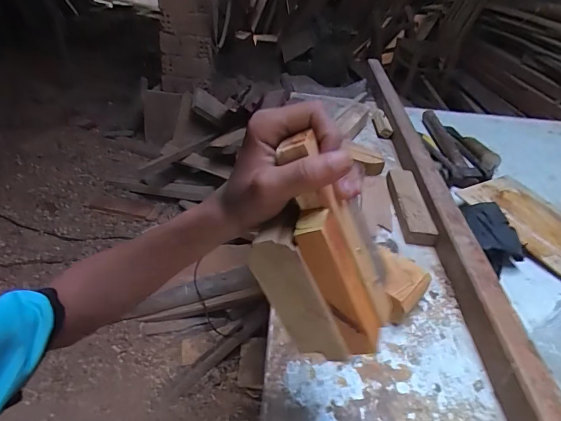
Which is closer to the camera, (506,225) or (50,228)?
(506,225)

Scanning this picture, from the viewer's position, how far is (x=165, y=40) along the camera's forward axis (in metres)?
2.332

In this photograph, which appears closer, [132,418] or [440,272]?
[440,272]

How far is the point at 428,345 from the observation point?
1.467 ft

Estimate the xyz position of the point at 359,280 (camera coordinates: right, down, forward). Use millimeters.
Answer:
(52, 46, 262)

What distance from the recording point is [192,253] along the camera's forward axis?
0.307m

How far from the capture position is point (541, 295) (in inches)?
21.12

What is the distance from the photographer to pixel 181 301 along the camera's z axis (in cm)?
128.6

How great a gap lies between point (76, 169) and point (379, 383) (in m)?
2.029

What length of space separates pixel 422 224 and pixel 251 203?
0.415 m

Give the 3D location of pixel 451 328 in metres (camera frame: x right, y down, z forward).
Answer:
(0.200, 0.138, 0.470)

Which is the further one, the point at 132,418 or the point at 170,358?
the point at 170,358

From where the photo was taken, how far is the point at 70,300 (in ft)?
1.123

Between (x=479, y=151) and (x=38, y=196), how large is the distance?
1.823 m

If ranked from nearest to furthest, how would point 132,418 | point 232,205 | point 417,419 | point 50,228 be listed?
point 232,205 < point 417,419 < point 132,418 < point 50,228

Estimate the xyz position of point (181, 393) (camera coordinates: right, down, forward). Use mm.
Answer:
(-283, 519, 1115)

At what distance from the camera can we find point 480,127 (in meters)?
1.023

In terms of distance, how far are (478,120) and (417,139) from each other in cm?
38.8

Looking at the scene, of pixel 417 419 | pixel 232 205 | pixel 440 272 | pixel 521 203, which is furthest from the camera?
pixel 521 203

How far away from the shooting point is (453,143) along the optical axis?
893mm

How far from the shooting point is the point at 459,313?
1.609ft

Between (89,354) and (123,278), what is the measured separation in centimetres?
105.0

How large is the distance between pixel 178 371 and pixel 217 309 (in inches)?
8.77
